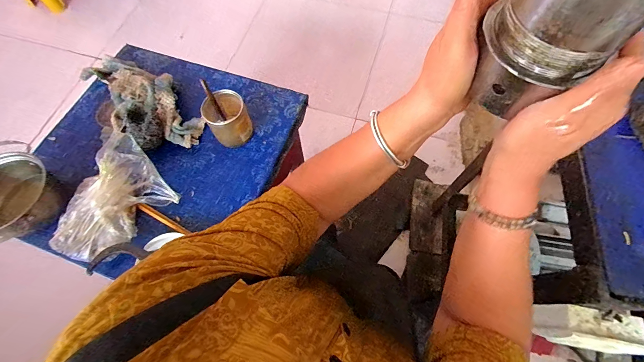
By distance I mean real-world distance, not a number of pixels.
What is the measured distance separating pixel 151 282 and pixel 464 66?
30.0cm

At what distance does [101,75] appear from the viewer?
28.54 inches

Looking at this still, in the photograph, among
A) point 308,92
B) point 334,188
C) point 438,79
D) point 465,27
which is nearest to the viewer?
point 465,27

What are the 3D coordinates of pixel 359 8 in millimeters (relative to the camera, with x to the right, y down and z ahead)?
(179, -814, 1443)

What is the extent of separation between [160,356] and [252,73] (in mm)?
1306

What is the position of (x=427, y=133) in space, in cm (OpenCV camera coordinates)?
(11.0, -4.9, 31.7)

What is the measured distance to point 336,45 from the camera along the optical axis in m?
1.369

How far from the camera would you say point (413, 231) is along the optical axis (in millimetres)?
990

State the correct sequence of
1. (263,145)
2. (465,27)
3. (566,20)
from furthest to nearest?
(263,145) → (465,27) → (566,20)

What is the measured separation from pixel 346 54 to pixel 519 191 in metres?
1.227

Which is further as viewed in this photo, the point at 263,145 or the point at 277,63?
the point at 277,63

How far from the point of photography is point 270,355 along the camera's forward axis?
0.759 feet

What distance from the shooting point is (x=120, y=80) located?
67.4 cm

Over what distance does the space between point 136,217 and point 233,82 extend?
1.200ft

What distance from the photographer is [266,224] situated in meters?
0.322

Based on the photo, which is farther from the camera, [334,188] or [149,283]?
[334,188]

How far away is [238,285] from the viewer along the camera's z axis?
0.254 meters

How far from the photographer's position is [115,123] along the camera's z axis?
64.4 cm

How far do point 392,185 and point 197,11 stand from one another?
1197 millimetres

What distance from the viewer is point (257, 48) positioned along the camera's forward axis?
1.380m

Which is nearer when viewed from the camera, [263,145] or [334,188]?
[334,188]

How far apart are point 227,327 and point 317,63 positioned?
1.286 m

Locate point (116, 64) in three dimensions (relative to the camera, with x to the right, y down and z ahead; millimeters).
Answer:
(-494, -281, 733)
